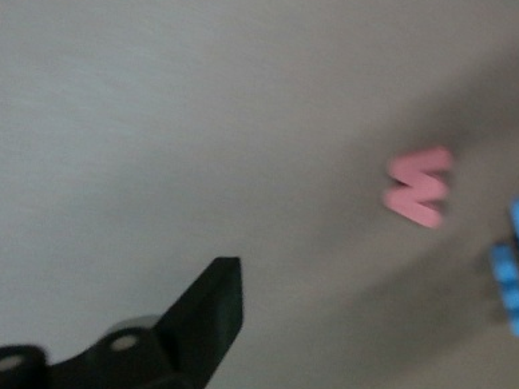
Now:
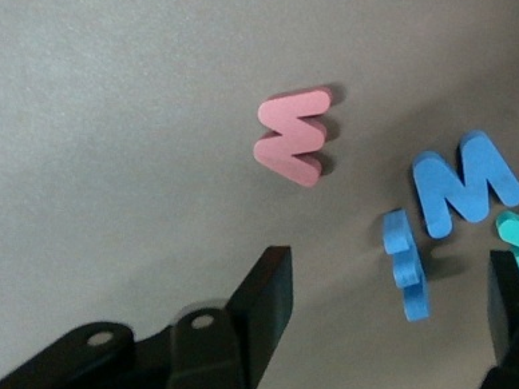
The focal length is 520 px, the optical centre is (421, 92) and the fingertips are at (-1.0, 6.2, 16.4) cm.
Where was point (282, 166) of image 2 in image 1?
[407, 210]
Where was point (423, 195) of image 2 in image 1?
out of view
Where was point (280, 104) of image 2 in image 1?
[407, 161]
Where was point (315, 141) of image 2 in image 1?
[435, 189]
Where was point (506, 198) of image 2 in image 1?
out of view
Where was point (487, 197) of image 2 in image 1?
out of view
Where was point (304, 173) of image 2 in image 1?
[425, 215]
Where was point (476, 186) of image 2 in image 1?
out of view
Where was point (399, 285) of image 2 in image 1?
[506, 306]
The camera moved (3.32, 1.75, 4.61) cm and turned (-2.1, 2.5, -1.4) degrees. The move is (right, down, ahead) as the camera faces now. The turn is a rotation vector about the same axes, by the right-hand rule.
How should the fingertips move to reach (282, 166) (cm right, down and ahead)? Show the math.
Match in image 1: (407, 210)
Lens distortion: small
Corrected for the turn = (407, 210) rotated by (2.1, -2.5, 1.4) degrees = (382, 190)
Disparity in x = 382 − 282 = 100 px
Pixels from centre = 382 − 421 = -39 px
Depth = (focal length × move right − pixels from centre × move ahead) ÷ disparity = (520 × 3.32 − (-39) × 4.61) ÷ 100 = (1726.4 − (-179.79)) ÷ 100 = 1906.19 ÷ 100 = 19.1 cm
Right of the camera = (x − centre x) × depth ÷ focal length = (282 − 421) × 19.1 ÷ 520 = -5.1 cm
Down from the camera = (y − centre y) × depth ÷ focal length = (166 − 92) × 19.1 ÷ 520 = 2.7 cm
From the fingertips = (right, down, depth) − fingertips = (-5.1, 2.7, 19.1) − (-1.0, 6.2, 16.4) = (-4.1, -3.5, 2.7) cm
Would closing now pinch that exact spot? no
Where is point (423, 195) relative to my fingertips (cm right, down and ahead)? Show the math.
Match in image 1: out of view, so can't triangulate
Depth by eye ≈ 19.0 cm
Right of the camera = (x − centre x) × depth ÷ focal length = (423 − 421) × 19.0 ÷ 520 = 0.1 cm
Down from the camera = (y − centre y) × depth ÷ focal length = (195 − 92) × 19.0 ÷ 520 = 3.8 cm
From the fingertips = (right, down, depth) − fingertips = (0.1, 3.8, 19.0) − (-1.0, 6.2, 16.4) = (1.1, -2.4, 2.6) cm
Would closing now pinch that exact spot? no
